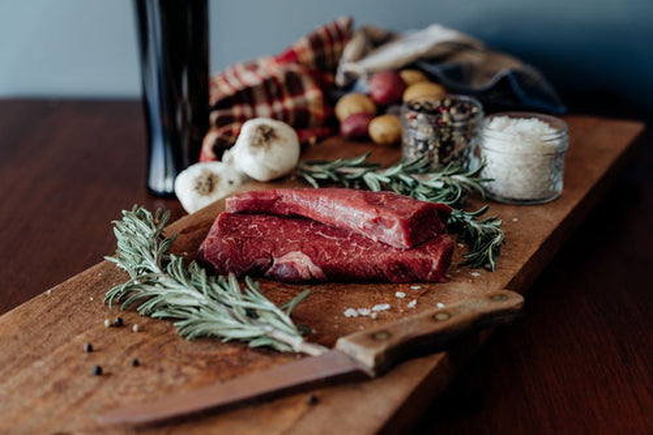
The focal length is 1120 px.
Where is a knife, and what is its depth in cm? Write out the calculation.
Location: (336, 361)
Edge pixels: (101, 419), (520, 302)
Span in the image = √((520 - 101)² + (419 - 302)²) = 435 px
True span ≈ 22.1 cm
Distance from the camera = focal length × true span / span in the image = 1120 × 22.1 / 435 = 56.9 cm
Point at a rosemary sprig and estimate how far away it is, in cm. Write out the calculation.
Location: (196, 290)
Edge pixels: (118, 248), (316, 353)
Span in the image = √((316 - 118)² + (353 - 248)²) = 224 px
True span ≈ 12.5 cm
Distance from the camera = focal length × true span / span in the image = 1120 × 12.5 / 224 = 62.5 cm
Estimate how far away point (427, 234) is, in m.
0.672
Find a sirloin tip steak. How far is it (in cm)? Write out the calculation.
Location: (316, 252)
Edge pixels: (204, 242), (449, 263)
Span in the image = √((449 - 204)² + (263 - 242)²) = 246 px
True span ≈ 14.7 cm
Distance from the camera = focal length × true span / span in the image = 1120 × 14.7 / 246 = 66.9 cm
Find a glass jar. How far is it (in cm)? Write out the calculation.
Location: (523, 157)
Edge pixels: (517, 112), (528, 203)
Span in the image = √((528 - 517)² + (203 - 112)²) = 92 px
True span ≈ 6.2 cm
Distance from the camera = focal length × true span / span in the image = 1120 × 6.2 / 92 = 75.5 cm
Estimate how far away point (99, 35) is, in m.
1.159
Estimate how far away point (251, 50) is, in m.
1.164
